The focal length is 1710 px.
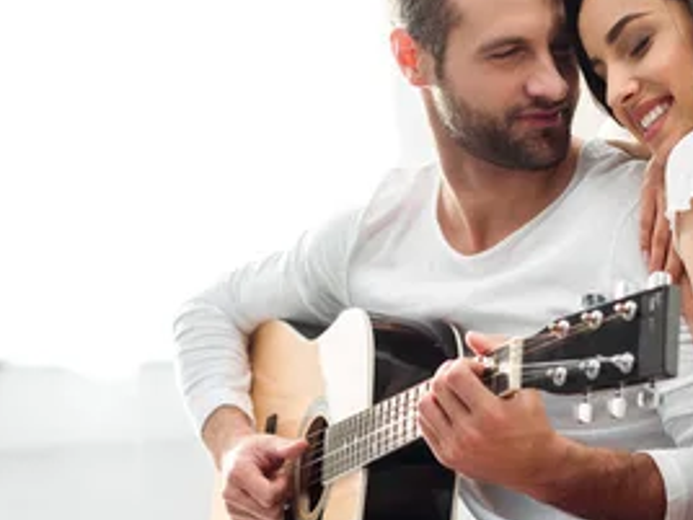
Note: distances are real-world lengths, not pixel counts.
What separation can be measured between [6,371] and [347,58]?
0.81 m

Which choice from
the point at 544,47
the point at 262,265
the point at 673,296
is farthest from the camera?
the point at 262,265

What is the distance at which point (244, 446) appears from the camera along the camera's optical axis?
1897 millimetres

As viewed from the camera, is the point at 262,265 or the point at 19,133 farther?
the point at 19,133

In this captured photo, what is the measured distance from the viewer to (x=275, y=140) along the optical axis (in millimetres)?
2901

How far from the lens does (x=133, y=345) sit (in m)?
2.74

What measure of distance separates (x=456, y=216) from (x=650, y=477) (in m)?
0.48

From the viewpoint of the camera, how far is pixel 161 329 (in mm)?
2777

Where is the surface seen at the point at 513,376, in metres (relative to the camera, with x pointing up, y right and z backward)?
(-0.09, 0.13, -1.34)

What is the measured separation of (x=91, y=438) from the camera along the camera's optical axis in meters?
2.69

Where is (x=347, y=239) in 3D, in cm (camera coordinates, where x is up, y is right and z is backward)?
(2, 0, -191)

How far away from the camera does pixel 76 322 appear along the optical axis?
2.71 metres

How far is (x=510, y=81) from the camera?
1.67 m

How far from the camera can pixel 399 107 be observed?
9.93 ft

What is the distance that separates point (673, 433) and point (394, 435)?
0.27m

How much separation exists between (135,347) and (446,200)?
3.41 ft

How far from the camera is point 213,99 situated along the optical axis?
2.86 metres

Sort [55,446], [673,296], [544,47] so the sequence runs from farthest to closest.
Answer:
[55,446] → [544,47] → [673,296]

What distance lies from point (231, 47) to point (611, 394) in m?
1.70

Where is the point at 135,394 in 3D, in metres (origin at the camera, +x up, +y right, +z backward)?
(-0.21, -0.33, -2.74)

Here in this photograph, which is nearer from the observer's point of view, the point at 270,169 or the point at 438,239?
the point at 438,239

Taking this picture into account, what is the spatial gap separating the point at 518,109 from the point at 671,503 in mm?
459

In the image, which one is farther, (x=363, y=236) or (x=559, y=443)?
(x=363, y=236)
